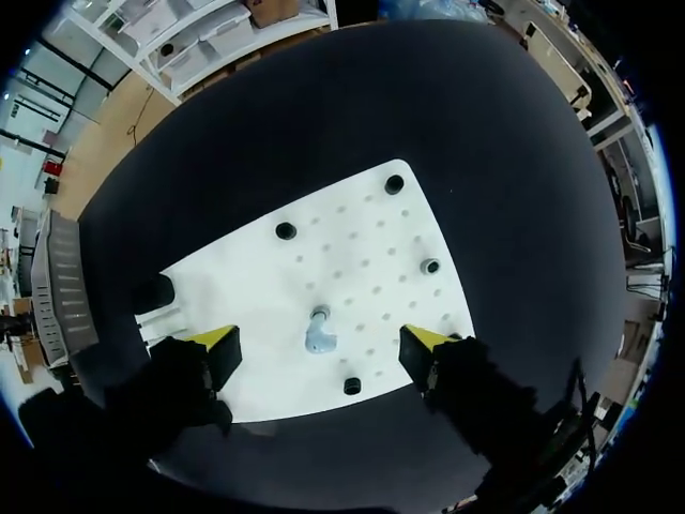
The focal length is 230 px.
direct distance the board located at (353, 258)–the earbud located at (318, 333): 55 mm
farther object (the spot at (458, 102) | the earbud located at (318, 333)): the spot at (458, 102)
the spot at (227, 422) distance from lens: 134 mm
Distance (the spot at (451, 278), the spot at (495, 161)): 116 mm
distance from camera to the spot at (451, 278): 144 mm
lens-to-board located at (353, 258) distance: 151 mm
camera depth of the spot at (362, 154): 161 mm
